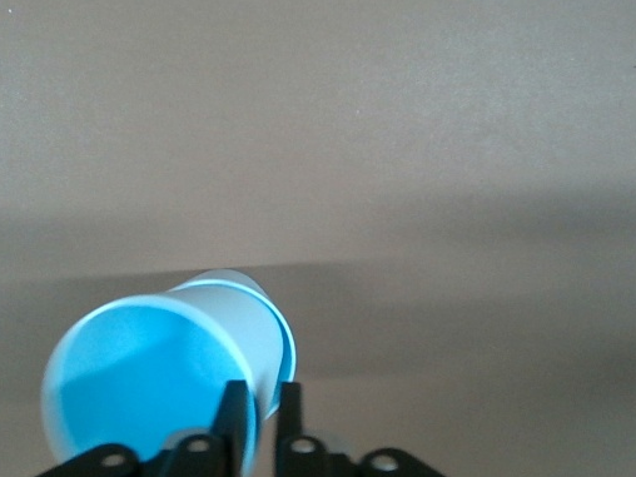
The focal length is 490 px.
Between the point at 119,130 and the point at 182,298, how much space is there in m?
0.141

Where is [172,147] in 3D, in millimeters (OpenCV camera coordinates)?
(-85, -53, 280)

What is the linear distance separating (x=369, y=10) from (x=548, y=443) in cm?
30.9

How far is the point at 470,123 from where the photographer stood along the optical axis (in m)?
0.299

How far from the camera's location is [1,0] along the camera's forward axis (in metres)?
0.257

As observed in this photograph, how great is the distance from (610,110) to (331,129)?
17.5 centimetres

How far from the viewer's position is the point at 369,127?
292 mm

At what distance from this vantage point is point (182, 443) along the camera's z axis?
0.117 meters

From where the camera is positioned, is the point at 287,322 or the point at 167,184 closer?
the point at 167,184

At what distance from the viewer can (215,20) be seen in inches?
10.71

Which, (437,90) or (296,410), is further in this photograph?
(437,90)

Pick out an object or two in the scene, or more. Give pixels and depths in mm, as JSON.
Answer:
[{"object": "cup", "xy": [139, 376], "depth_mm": 200}]

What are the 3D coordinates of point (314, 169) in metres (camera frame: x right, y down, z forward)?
(-0.002, -0.041, 0.292)

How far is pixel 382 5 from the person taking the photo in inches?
11.09

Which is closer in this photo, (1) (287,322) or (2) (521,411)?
(1) (287,322)

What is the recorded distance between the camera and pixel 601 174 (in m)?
0.314

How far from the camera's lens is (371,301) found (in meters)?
0.309

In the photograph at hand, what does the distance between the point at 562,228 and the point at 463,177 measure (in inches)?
2.94
